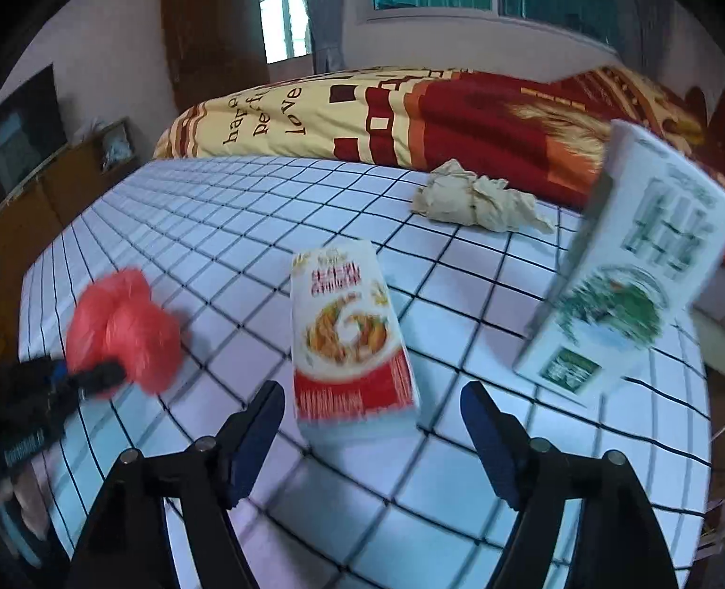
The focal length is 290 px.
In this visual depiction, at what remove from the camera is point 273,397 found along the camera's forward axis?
0.317 feet

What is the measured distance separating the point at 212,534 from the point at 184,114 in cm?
98.0

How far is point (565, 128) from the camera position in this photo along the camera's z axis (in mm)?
251

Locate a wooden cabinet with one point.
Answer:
(47, 191)

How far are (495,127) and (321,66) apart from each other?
1883 mm

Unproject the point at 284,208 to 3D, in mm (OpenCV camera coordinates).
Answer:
(-85, -93, 297)

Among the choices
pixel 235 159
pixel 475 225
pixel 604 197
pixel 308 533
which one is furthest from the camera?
pixel 235 159

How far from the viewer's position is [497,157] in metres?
0.291

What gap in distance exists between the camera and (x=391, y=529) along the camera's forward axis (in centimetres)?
9.3

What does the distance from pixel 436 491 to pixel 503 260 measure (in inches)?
6.74

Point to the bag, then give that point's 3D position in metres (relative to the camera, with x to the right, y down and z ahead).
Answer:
(122, 328), at (-0.140, 0.018, 0.125)

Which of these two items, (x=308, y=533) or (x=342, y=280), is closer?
(x=308, y=533)

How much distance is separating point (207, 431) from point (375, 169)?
1.093ft

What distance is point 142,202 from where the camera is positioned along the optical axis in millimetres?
412

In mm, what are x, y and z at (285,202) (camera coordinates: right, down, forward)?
(-87, -105, 308)

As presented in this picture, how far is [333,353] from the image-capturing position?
0.125m

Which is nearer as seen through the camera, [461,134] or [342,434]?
[342,434]

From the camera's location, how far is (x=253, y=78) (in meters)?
1.953

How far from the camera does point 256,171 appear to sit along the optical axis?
40.1 centimetres
